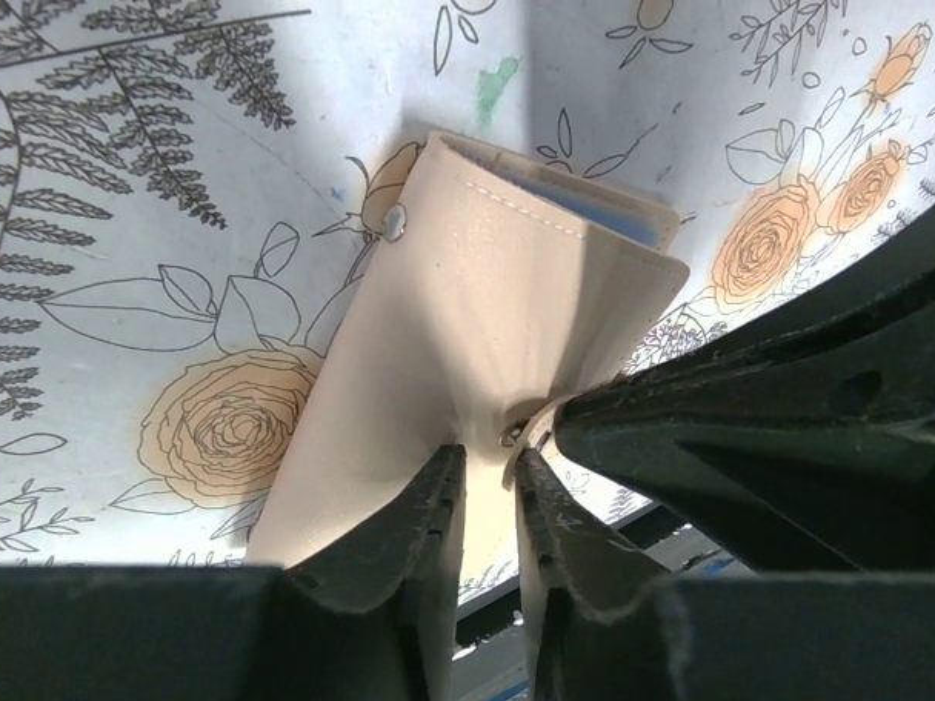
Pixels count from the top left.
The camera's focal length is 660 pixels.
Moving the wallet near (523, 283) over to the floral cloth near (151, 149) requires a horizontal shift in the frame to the left.
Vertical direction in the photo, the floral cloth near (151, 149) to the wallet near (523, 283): down.
